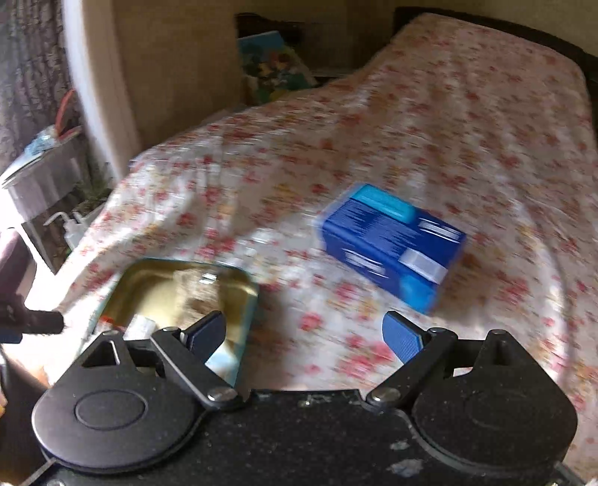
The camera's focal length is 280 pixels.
Now find how far the blue cardboard box located at (x=392, y=247) is from point (x=338, y=141). approximately 28.3 cm
Is the blue cardboard box located at (x=392, y=247) nearer the camera than point (x=338, y=141) is? yes
For this image, is the camera closer to point (x=239, y=316) or not, when compared with point (x=231, y=182)? yes
Which is farther out, point (x=428, y=73) or point (x=448, y=340)? point (x=428, y=73)
Which lies at the greater depth: point (x=271, y=338) or point (x=265, y=157)? point (x=265, y=157)
Quick check: how far is point (x=265, y=157) from point (x=428, y=73)? approximately 53.2 cm
How far from point (x=239, y=316) is point (x=271, y=338)? approximately 4.5 cm
